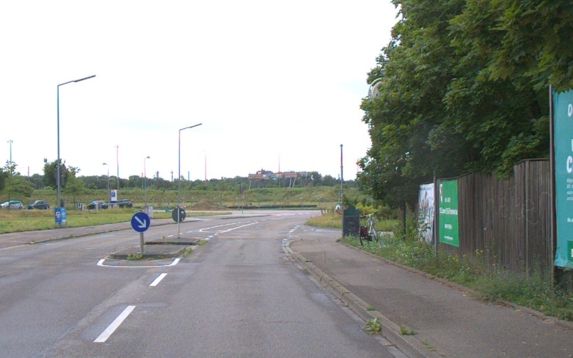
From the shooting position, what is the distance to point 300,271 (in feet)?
60.9

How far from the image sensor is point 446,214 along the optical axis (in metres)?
19.5

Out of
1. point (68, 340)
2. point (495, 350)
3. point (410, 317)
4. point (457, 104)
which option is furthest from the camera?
point (457, 104)

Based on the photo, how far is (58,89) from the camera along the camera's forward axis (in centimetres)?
4532

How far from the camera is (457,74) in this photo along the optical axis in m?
14.1

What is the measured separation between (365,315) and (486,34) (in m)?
5.06

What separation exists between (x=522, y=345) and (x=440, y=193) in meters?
12.8

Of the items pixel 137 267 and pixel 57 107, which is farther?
pixel 57 107

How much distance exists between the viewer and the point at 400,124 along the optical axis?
15.7 m

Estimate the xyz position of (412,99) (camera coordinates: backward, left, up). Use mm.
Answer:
(-15050, -2458, 1481)

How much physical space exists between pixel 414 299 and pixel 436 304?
2.14 ft

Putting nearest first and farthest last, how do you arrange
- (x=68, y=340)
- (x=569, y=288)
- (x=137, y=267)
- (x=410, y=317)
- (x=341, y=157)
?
(x=68, y=340) → (x=410, y=317) → (x=569, y=288) → (x=137, y=267) → (x=341, y=157)

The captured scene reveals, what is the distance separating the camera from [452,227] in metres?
18.9

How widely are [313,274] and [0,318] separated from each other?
8.66 m

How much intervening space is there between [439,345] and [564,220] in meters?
3.88

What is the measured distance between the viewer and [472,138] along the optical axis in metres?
13.7

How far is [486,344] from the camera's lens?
791 centimetres

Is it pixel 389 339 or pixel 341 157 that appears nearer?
pixel 389 339

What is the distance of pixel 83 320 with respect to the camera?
9.91m

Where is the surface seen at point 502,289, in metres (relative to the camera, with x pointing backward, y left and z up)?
(-11.26, -3.16, -1.54)

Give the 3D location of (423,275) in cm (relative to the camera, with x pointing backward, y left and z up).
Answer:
(-1541, -275, -185)

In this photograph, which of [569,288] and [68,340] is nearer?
[68,340]

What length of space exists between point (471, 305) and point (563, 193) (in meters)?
1.96
